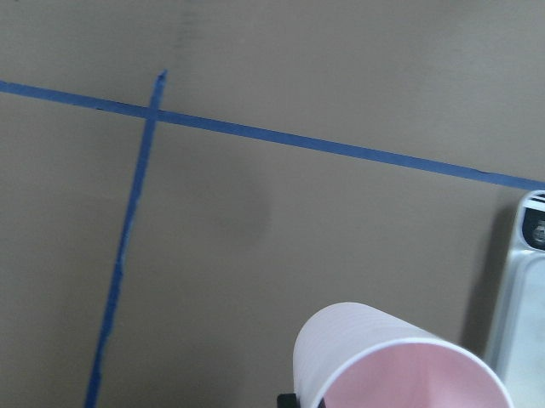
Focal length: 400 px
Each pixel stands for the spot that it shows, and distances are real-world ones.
Say how far pixel (86, 216) is from pixel (381, 343). Tell me briefly.
Answer:
From pixel (86, 216) to pixel (381, 343) it is 283 millimeters.
I'd like the distance from the camera to pixel (381, 343). Tell me briefly.
Answer:
Measured from the camera, pixel (381, 343) is 170 millimeters away.
So how far away from us is pixel (364, 47) in this picture? Tell me briefly.
Answer:
Pixel (364, 47) is at a depth of 363 millimeters.
What's the z-distance of pixel (86, 216) from the camera? Answer in a sentence.
Answer:
Relative to the camera, pixel (86, 216) sits at a depth of 351 millimeters.
Depth of pixel (128, 255) from the viewer? Tell me briefly.
Answer:
Looking through the camera, pixel (128, 255) is about 351 millimeters away.
What is the direct line distance between pixel (364, 47) and pixel (2, 94)? Tell me briefly.
Answer:
Straight-line distance, pixel (364, 47) to pixel (2, 94): 329 millimeters.
